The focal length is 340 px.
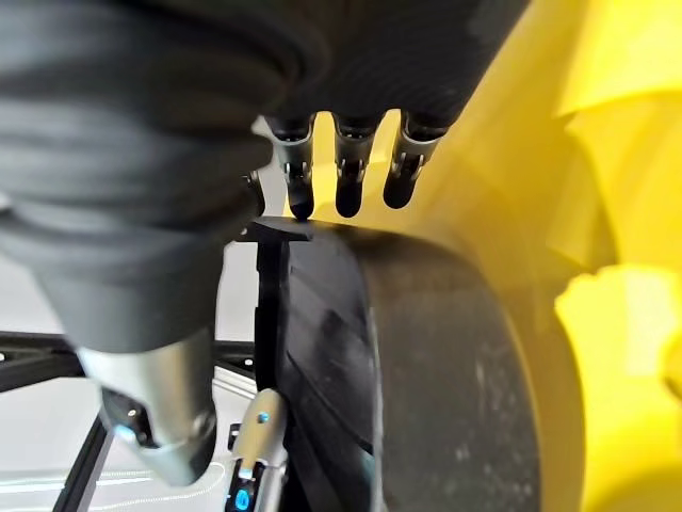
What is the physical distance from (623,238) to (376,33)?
0.128 meters

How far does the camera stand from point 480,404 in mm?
79

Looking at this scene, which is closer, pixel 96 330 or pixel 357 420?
pixel 96 330

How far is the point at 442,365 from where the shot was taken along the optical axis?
0.080 meters

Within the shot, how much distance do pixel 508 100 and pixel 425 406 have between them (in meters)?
0.151

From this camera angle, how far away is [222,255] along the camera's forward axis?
0.064m

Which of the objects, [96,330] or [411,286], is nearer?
[96,330]

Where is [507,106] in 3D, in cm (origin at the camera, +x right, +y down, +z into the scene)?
(8.6, -7.8, 15.8)

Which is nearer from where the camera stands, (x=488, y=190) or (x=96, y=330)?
(x=96, y=330)

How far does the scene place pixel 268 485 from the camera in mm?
129

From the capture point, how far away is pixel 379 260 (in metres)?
0.089

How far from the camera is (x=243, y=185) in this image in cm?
6.0

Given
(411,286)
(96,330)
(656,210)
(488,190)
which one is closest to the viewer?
(96,330)

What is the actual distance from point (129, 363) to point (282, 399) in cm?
10.4

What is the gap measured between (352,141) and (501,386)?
10.1 centimetres

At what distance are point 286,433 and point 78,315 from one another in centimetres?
11.4

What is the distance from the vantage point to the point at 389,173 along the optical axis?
14.9 cm

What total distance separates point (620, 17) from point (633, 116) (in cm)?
3.9

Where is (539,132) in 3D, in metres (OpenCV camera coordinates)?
(0.095, -0.062, 0.150)

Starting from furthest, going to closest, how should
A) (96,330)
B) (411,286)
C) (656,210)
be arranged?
1. (656,210)
2. (411,286)
3. (96,330)

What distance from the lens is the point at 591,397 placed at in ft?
0.448

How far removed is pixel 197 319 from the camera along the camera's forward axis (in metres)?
0.067

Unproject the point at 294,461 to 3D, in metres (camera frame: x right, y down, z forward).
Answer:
(-0.013, 0.082, 0.146)
